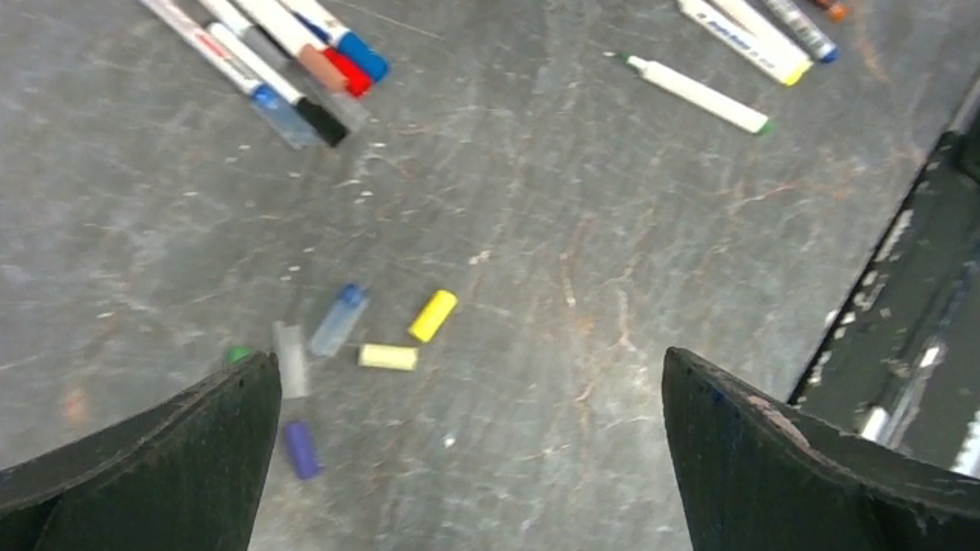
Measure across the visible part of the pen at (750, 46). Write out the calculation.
Actual size: about 10.0 cm
Edge pixels: (676, 1), (800, 76)
Size in the image = sqrt((800 - 676)^2 + (76 - 1)^2) = 145 px
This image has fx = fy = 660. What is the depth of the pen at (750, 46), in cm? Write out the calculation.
Depth = focal length * actual size / size in the image = 660 * 10.0 / 145 = 45.5 cm
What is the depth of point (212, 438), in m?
0.110
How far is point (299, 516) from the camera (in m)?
0.354
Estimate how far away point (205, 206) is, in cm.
37.1
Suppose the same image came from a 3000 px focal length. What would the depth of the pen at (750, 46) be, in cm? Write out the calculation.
Depth = focal length * actual size / size in the image = 3000 * 10.0 / 145 = 206.9 cm
